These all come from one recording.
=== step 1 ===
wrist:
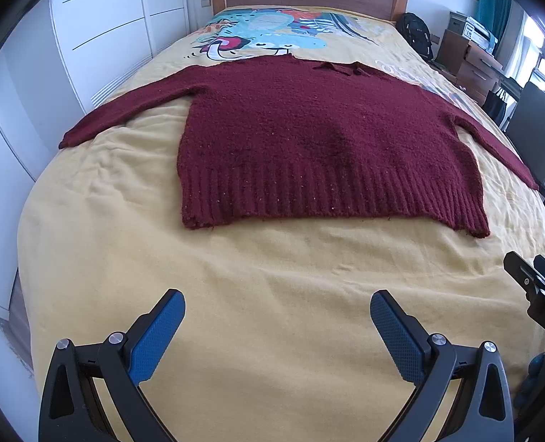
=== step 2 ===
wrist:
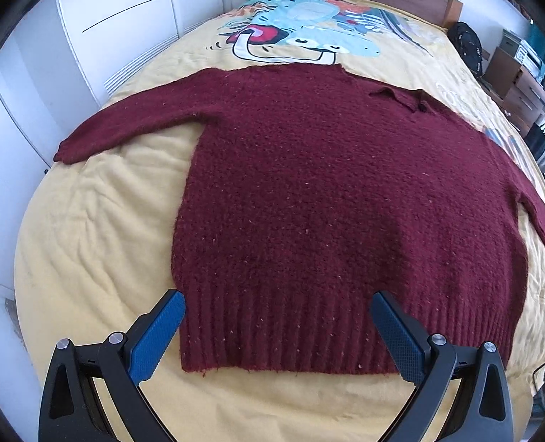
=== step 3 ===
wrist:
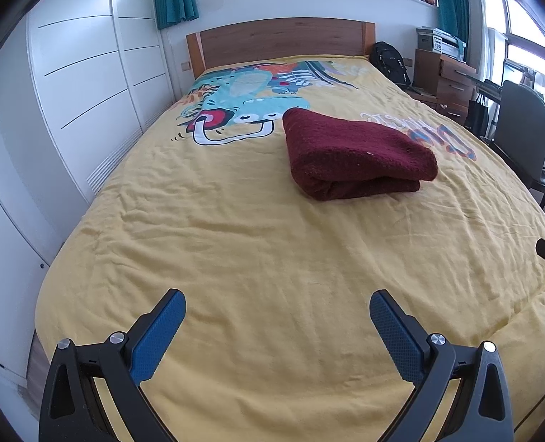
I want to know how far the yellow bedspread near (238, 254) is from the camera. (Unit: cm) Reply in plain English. Roughly 29.1 cm.
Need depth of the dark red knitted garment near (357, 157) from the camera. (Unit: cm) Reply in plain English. The camera is 29.3 cm from the dark red knitted garment near (357, 157).
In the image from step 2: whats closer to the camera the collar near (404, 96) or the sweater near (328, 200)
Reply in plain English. The sweater is closer to the camera.
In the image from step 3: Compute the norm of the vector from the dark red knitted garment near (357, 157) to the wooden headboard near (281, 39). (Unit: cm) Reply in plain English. I get 169.8 cm.
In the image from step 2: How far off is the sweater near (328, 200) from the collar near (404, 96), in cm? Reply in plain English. My estimate is 27.7 cm.
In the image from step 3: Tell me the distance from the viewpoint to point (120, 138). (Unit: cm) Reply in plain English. Its depth is about 100.0 cm.
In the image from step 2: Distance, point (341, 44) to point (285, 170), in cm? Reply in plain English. Somewhere around 50.5 cm.
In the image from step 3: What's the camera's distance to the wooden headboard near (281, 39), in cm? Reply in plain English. Around 130.9 cm.
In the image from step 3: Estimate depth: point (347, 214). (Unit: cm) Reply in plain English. 31.8 cm, roughly.
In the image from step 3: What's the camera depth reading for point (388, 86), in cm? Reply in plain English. Point (388, 86) sits about 104.5 cm away.
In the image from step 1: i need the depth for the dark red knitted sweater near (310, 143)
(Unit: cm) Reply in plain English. Its depth is about 26.3 cm.
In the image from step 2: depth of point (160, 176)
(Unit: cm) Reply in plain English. Point (160, 176) sits about 23.3 cm away.
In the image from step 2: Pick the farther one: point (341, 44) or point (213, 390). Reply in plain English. It's point (341, 44).
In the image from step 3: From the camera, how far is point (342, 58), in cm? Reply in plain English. Around 126.7 cm.
